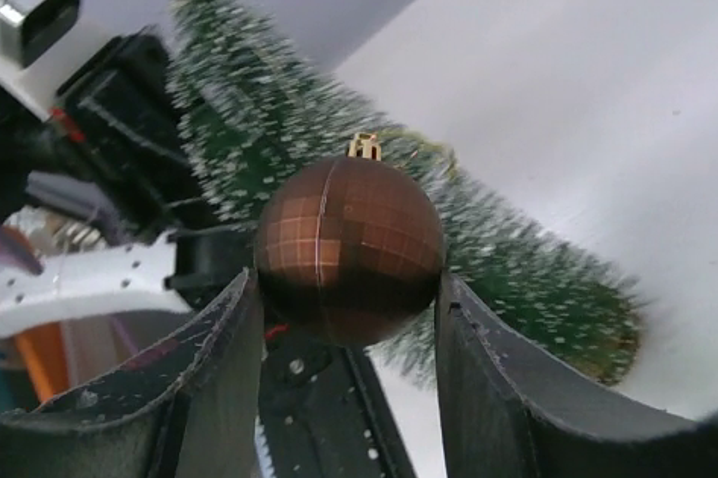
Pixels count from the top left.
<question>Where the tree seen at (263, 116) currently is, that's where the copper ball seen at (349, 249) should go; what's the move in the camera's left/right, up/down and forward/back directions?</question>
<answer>left 1.5 inches; up 1.8 inches; forward 4.5 inches</answer>
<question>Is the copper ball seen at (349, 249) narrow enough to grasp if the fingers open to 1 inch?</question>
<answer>nope</answer>
